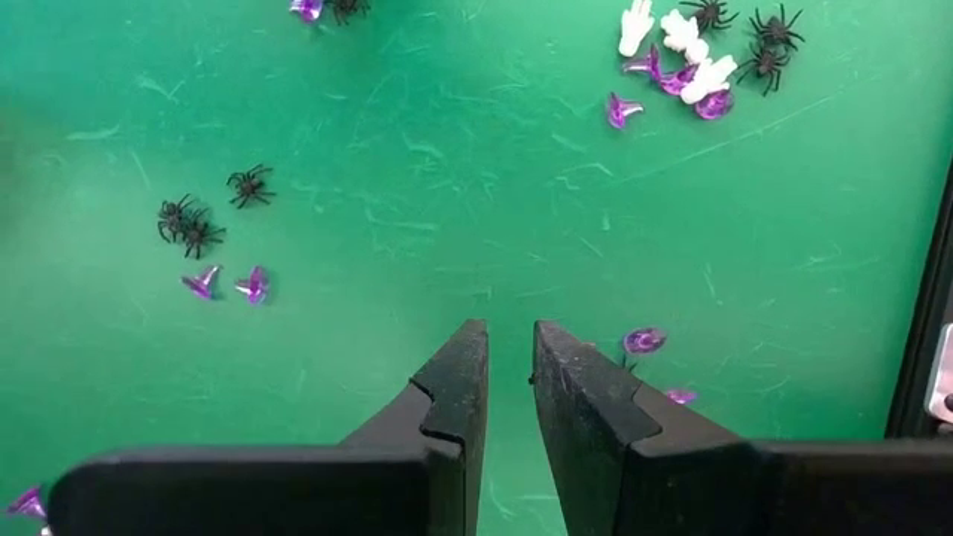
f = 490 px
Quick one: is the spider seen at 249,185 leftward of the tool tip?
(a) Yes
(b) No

a

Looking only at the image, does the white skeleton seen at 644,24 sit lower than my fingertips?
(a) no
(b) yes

a

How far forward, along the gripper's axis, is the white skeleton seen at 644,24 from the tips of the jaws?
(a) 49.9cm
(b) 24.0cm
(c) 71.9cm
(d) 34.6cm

b

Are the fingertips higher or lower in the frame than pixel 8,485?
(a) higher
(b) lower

a

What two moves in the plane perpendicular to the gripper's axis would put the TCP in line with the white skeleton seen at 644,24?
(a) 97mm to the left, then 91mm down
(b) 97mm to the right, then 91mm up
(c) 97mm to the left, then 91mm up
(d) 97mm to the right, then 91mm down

b

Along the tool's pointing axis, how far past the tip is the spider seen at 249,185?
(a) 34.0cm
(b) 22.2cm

b

